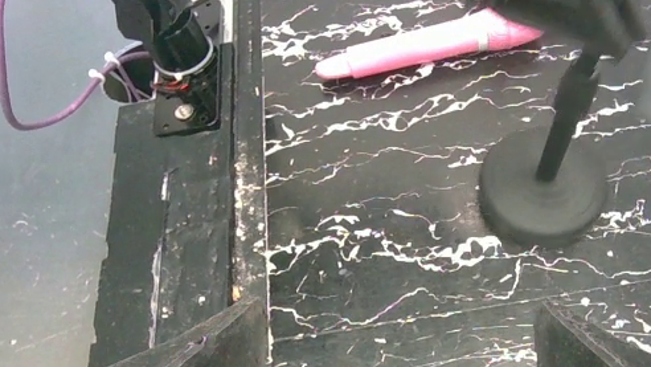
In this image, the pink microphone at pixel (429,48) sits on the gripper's right.
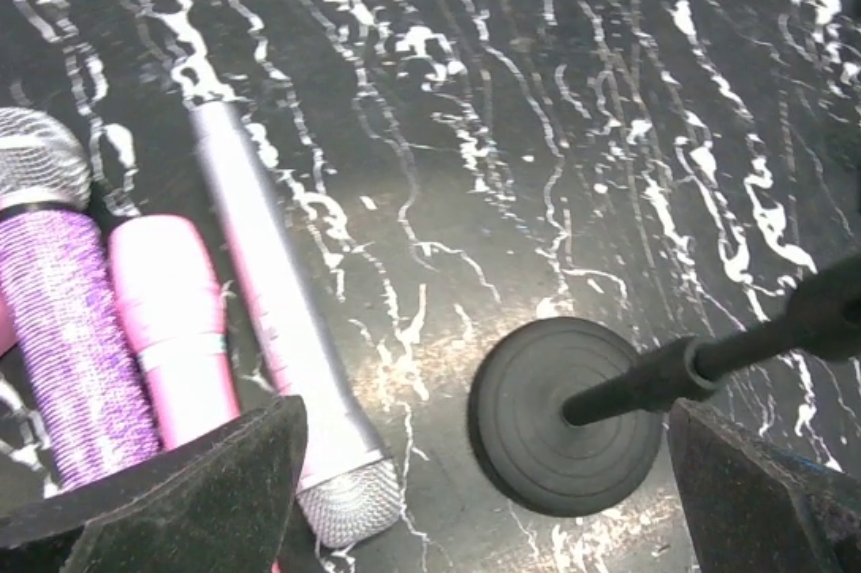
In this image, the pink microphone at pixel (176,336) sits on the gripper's left.
